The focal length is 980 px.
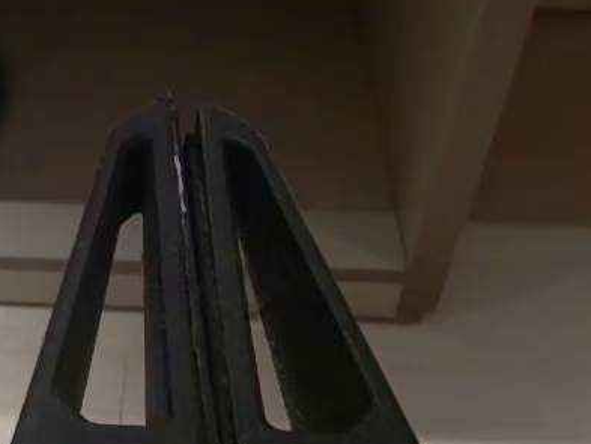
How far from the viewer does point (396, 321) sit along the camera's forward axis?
3.271 ft

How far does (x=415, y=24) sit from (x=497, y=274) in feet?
0.915

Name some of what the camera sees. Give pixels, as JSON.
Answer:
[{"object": "shelf", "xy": [63, 234]}]

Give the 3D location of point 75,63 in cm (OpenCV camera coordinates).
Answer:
(-25.1, -18.3, 109.8)

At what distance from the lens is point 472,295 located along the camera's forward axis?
1031 millimetres

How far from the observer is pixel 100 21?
1.152m

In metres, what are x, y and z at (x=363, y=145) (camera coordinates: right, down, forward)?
(0.066, -0.082, 1.056)

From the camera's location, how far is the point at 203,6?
118.7cm

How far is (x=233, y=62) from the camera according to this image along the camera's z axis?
1.128 m

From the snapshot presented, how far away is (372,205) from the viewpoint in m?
1.001

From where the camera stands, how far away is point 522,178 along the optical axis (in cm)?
114.4

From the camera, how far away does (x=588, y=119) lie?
3.993ft
